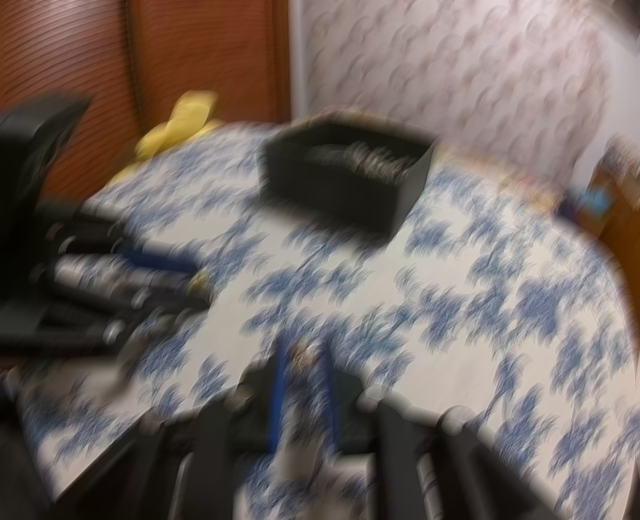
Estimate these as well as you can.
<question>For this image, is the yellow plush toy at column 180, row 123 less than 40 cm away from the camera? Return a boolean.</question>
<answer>False</answer>
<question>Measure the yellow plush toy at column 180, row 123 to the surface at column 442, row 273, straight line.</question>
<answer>67.3 cm</answer>
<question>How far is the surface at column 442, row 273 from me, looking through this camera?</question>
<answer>19.3 cm</answer>
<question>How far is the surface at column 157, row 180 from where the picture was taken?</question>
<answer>31.0 cm</answer>
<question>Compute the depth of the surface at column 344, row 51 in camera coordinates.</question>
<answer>168.1 cm</answer>
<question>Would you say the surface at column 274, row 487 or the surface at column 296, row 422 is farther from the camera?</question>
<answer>The surface at column 296, row 422</answer>
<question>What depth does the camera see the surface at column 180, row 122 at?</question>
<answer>56.6 cm</answer>
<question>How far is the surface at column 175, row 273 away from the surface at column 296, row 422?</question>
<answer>12.4 cm</answer>
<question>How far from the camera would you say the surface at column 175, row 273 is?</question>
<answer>17.0 cm</answer>
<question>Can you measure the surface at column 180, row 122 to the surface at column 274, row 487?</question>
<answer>73.0 cm</answer>
